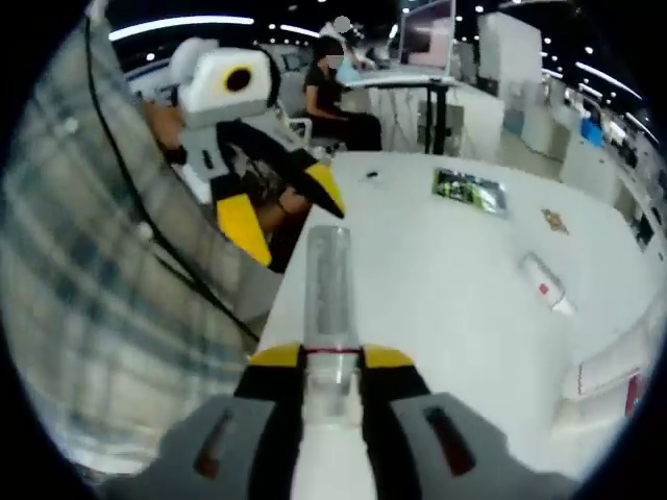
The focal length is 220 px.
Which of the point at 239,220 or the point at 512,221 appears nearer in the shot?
the point at 239,220

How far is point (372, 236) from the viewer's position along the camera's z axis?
291 mm

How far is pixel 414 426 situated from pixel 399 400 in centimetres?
1.4

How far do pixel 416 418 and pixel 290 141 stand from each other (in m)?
0.197

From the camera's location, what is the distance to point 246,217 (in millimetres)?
128

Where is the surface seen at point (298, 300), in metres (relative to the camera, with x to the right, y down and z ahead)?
(-0.040, 0.059, 0.242)

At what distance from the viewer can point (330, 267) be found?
12.6cm

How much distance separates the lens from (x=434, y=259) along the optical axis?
0.254 meters

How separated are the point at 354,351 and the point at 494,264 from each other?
24.7 centimetres

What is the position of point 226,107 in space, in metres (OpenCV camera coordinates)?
(-0.086, -0.114, 0.134)

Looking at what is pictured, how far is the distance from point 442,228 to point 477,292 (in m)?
0.109

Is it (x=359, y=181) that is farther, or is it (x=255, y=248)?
(x=359, y=181)

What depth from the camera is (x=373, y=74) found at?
41.0 centimetres

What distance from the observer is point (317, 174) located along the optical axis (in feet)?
0.533

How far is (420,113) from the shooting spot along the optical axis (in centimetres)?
139.7

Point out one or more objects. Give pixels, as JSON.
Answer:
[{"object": "seated person", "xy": [334, 99]}, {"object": "clear-capped white bottle", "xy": [330, 286]}]

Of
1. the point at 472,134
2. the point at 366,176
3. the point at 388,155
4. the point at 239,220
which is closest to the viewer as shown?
the point at 239,220

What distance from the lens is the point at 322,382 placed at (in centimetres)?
8.8
